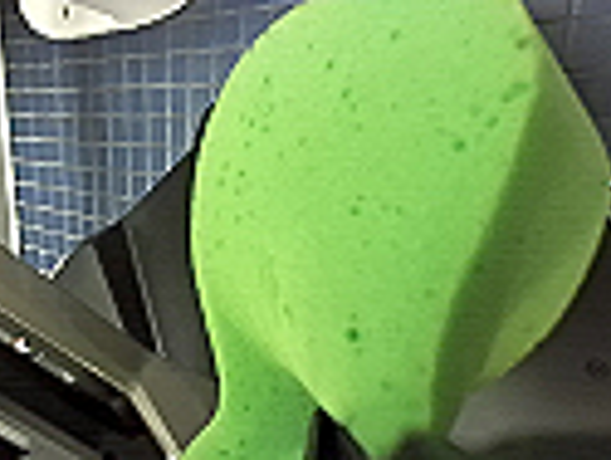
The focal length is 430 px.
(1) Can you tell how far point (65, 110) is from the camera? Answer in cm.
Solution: Roughly 88.1 cm
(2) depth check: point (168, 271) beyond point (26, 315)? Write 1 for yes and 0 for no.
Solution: 1
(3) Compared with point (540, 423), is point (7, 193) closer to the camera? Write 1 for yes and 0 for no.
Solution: 0
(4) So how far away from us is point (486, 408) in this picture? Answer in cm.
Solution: Roughly 26.7 cm
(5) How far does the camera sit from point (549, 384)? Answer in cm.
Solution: Roughly 24.7 cm
